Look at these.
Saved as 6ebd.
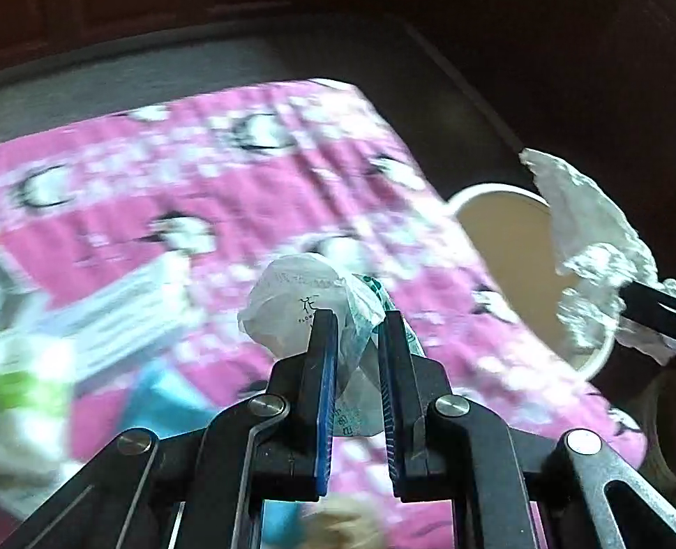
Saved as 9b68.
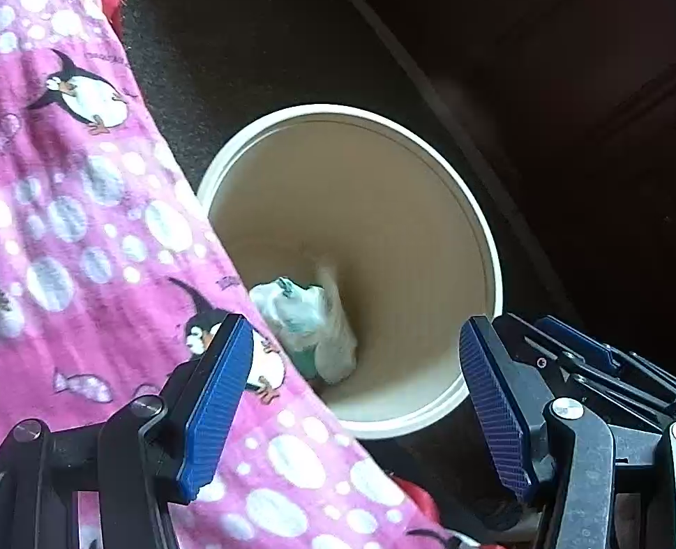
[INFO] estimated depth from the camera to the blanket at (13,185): 0.148 m
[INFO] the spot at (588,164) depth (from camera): 0.803 m
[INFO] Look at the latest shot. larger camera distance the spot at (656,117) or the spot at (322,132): the spot at (656,117)
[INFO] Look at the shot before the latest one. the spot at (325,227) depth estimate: 0.322 m
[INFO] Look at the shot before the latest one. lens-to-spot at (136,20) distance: 0.990 m
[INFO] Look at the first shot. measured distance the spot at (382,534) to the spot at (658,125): 1.085 m
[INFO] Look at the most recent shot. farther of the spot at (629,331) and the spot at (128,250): the spot at (629,331)
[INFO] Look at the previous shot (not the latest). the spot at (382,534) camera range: 0.177 m
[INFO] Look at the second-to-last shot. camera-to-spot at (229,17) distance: 1.141 m
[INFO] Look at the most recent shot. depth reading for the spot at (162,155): 0.190 m
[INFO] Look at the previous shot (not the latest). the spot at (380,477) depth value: 0.241 m
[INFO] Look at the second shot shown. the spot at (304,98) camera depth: 0.919 m
